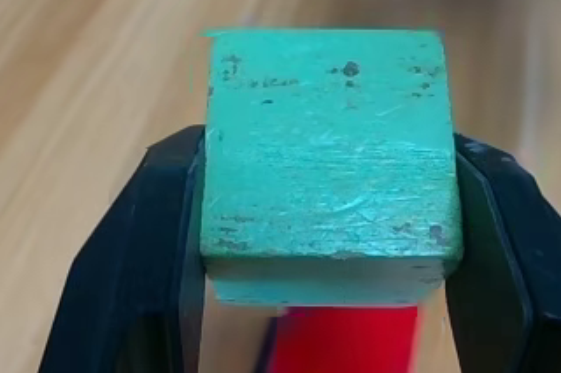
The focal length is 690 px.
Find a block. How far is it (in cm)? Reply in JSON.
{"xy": [330, 174], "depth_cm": 10.6}
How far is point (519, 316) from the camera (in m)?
0.081
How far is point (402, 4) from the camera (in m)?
0.363
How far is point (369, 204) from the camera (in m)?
0.104
